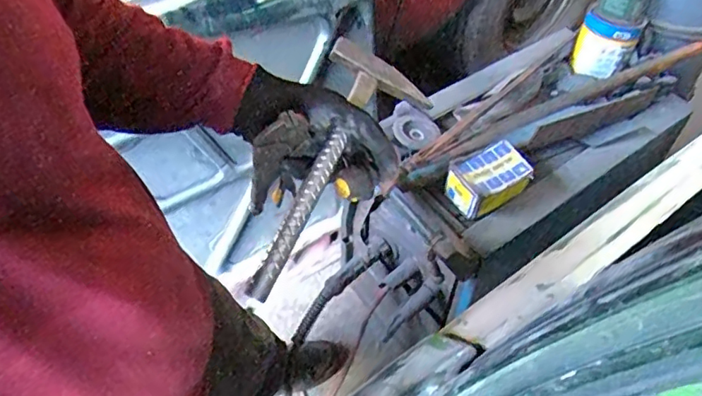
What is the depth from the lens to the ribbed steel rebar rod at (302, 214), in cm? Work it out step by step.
Opposite edges: (343, 130), (253, 299)
Physical size parallel to the image plane ~ 18.9 cm
Size in the image = sqrt((343 - 253)**2 + (299 - 130)**2) = 191 px
Focal length ~ 560 px
Distance from the camera = focal length * physical size / size in the image = 560 * 18.9 / 191 = 55.4 cm
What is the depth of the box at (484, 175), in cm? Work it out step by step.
Opposite edges: (450, 200), (525, 158)
Physical size parallel to the image plane ~ 14.1 cm
Size in the image = sqrt((525 - 450)**2 + (200 - 158)**2) = 86 px
Distance from the camera = focal length * physical size / size in the image = 560 * 14.1 / 86 = 91.8 cm
